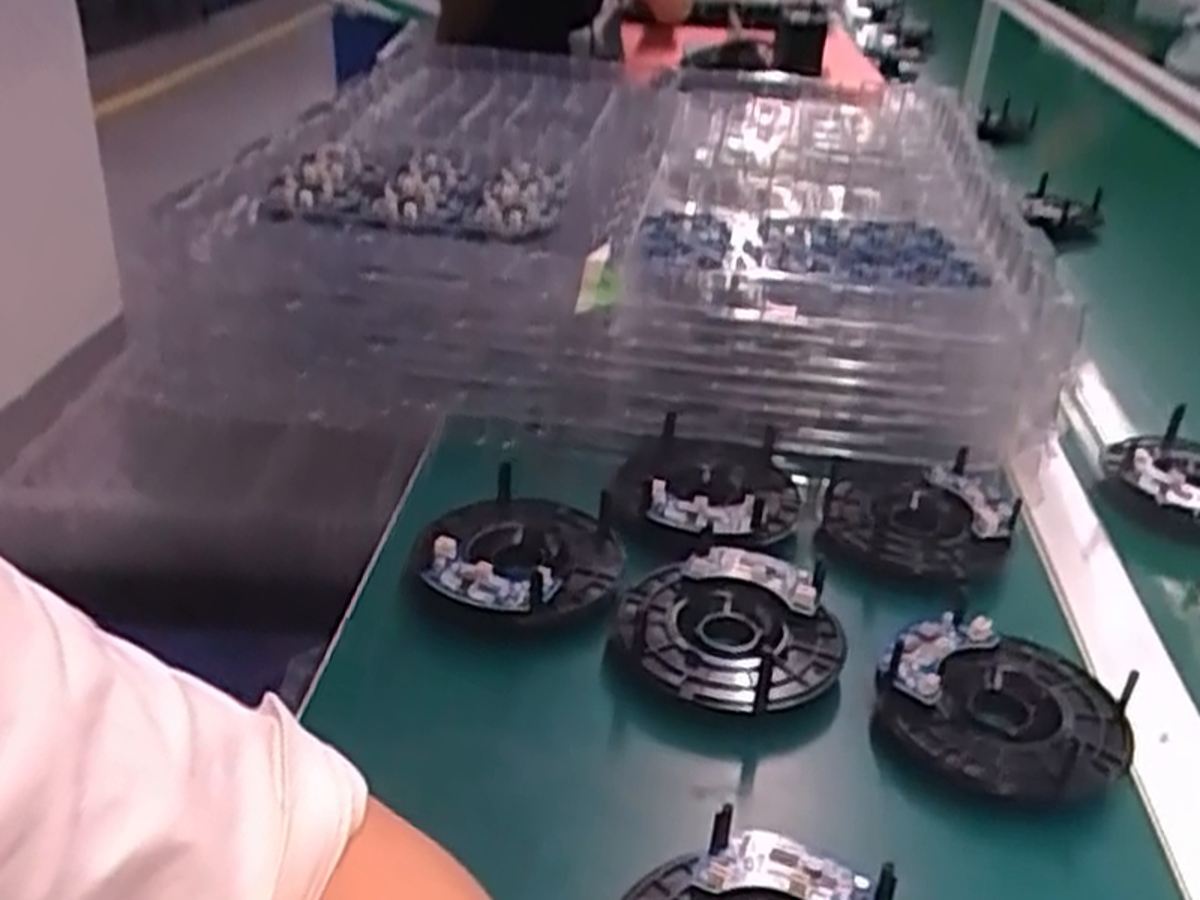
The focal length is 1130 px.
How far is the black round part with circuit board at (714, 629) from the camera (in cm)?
50.3
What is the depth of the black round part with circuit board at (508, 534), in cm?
54.1
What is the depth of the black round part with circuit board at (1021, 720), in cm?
47.2
